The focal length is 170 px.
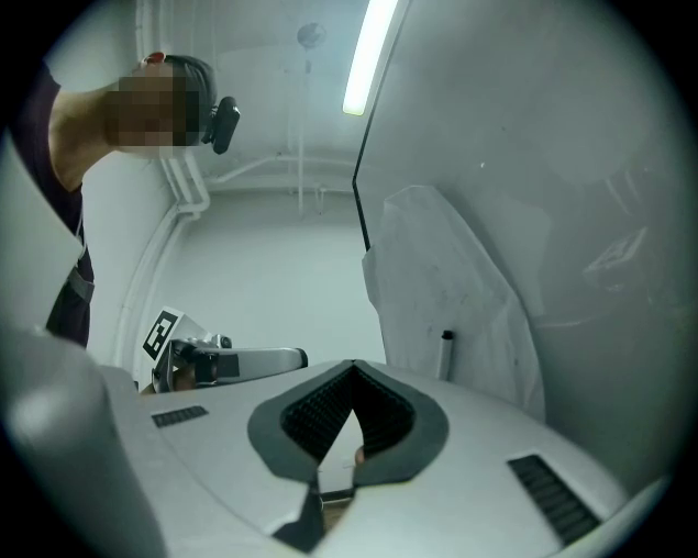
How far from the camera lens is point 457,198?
0.379ft

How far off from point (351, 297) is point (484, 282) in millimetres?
1581

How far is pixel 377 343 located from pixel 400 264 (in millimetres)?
1439

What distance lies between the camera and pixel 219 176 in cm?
147.4

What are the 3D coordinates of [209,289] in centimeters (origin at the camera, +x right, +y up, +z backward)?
(-139.3, -10.5, -137.9)

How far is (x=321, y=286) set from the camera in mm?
1655

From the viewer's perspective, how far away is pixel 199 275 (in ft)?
4.646

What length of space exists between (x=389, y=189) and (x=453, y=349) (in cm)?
23.9

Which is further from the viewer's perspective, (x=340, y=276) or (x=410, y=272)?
(x=340, y=276)

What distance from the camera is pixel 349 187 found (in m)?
2.084

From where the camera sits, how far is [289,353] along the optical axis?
136 millimetres

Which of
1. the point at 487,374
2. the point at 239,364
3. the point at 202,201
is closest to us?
the point at 487,374

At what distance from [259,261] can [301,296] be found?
23.69 inches

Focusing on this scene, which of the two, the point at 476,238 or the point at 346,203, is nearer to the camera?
the point at 476,238

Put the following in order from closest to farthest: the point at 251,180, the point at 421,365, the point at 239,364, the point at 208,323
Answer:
the point at 239,364
the point at 421,365
the point at 208,323
the point at 251,180

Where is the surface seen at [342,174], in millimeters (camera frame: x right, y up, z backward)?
(-95, 1483, -2119)

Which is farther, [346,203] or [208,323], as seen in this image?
[346,203]

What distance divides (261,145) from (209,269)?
1643 mm

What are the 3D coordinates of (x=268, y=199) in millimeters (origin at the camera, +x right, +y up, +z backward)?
(-1143, 1134, -2106)

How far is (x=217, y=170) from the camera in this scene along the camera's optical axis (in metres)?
1.683

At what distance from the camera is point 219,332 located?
1233mm

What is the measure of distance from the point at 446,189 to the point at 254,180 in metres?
2.506

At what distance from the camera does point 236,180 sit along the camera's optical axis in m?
1.786
